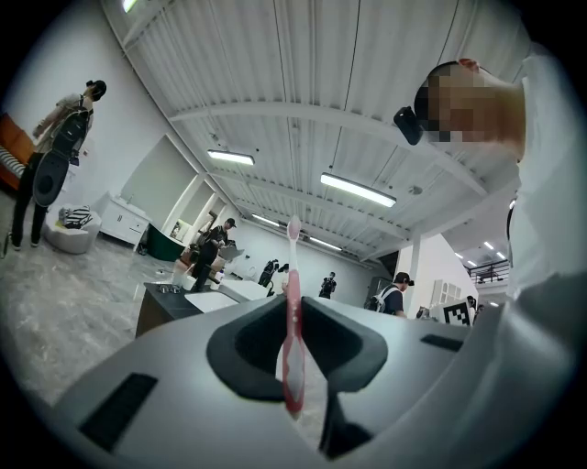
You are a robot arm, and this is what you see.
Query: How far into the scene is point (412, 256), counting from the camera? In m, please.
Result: about 2.211 m
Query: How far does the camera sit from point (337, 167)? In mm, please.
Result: about 2055 mm
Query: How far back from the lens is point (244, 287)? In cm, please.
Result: about 238.2 cm
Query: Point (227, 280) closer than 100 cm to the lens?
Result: no
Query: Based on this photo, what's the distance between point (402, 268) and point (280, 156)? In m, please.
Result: about 3.716 m
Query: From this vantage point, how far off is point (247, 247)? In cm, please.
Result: about 536.9 cm
